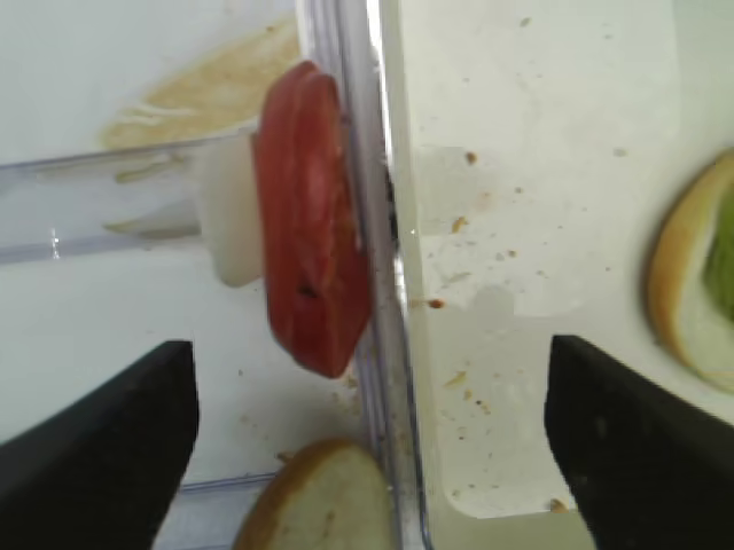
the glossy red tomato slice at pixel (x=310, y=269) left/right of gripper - left
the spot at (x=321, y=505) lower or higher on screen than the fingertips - lower
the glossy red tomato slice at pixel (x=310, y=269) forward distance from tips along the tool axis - 3 centimetres
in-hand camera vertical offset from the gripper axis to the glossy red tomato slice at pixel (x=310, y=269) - up by 1 centimetre
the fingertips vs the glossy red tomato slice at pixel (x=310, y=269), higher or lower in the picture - lower
